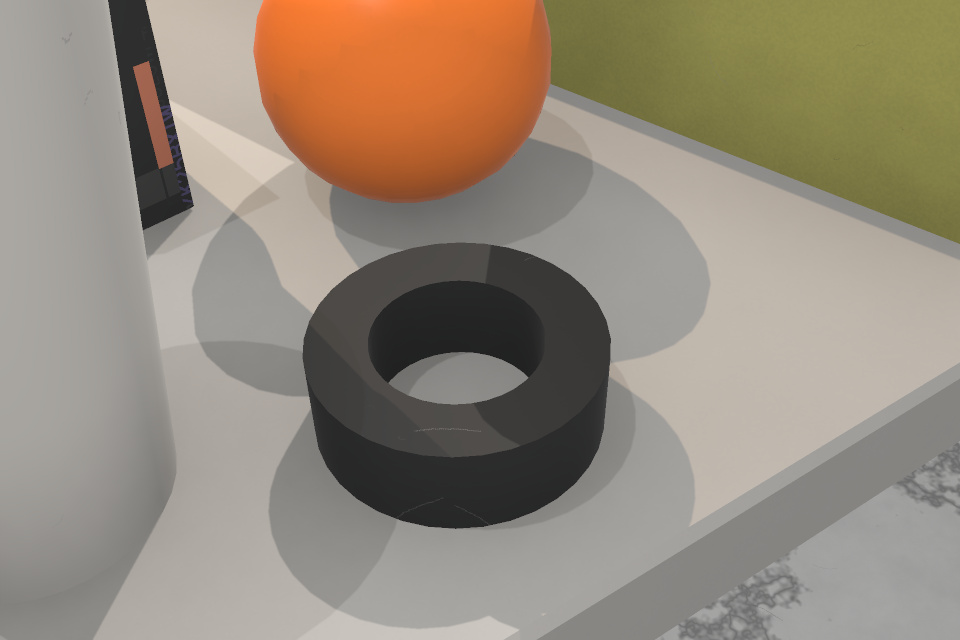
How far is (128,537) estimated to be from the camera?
185 mm

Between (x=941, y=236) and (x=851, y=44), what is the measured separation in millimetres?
48

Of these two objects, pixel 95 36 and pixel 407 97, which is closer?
pixel 95 36

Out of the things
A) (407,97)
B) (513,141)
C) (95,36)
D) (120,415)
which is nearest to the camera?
(95,36)

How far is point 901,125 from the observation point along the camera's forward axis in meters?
0.238

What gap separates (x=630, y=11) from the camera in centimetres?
26.8

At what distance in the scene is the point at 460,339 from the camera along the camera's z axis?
21.9 centimetres

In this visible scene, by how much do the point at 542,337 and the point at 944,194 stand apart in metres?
0.103

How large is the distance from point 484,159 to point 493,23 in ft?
0.095

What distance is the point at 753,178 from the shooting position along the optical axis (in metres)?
0.264

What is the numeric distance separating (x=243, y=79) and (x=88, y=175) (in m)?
0.168

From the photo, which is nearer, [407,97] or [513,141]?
[407,97]

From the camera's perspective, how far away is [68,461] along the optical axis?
0.534 feet

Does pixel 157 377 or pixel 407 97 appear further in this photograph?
pixel 407 97

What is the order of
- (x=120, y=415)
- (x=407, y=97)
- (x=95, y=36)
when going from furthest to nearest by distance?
(x=407, y=97) > (x=120, y=415) > (x=95, y=36)

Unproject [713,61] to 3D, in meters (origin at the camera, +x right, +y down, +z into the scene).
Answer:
(0.055, -0.061, 0.260)

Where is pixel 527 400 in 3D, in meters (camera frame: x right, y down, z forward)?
(0.008, 0.014, 0.186)

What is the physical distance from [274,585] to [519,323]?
2.60 inches

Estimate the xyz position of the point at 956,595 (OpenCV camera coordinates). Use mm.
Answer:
(503, 291, 1162)

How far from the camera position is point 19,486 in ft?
0.525

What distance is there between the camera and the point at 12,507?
162 millimetres

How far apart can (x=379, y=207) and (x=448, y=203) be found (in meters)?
0.016

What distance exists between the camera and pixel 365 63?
0.711 ft
